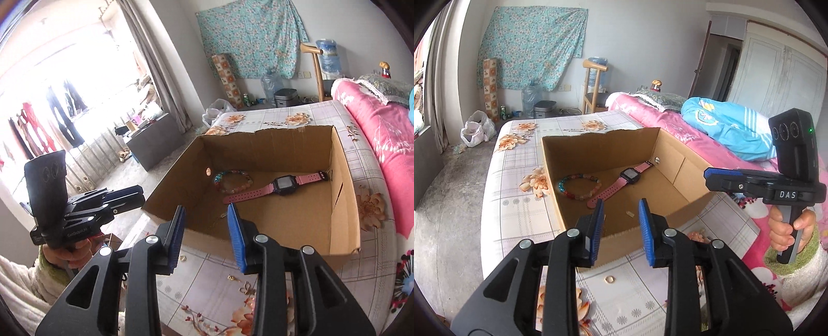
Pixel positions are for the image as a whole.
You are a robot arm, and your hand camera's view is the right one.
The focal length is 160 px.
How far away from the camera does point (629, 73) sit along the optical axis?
205.8 centimetres

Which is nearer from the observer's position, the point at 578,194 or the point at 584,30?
the point at 578,194

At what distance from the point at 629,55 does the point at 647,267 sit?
94.26 inches

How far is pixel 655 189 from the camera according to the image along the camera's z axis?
1.249ft

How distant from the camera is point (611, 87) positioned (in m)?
2.10

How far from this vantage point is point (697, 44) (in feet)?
6.83

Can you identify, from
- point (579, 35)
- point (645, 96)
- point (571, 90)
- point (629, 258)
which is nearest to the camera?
point (629, 258)

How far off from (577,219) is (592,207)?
4.2cm

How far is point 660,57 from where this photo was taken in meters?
2.06

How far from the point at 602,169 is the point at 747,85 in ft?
9.66

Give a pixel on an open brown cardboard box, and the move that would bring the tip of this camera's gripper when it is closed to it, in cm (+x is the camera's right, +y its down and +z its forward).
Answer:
(600, 149), offset (-4.8, -7.0, 22.6)

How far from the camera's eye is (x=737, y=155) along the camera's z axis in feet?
2.04

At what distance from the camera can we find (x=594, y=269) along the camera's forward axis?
20.8cm

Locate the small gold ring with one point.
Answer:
[610,279]

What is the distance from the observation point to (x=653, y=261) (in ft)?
0.22

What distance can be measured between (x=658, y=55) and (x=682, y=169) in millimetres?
2425

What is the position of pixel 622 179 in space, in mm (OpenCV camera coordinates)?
(0, 36, 373)

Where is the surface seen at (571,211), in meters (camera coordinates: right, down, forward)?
(-0.096, 0.090, 0.285)
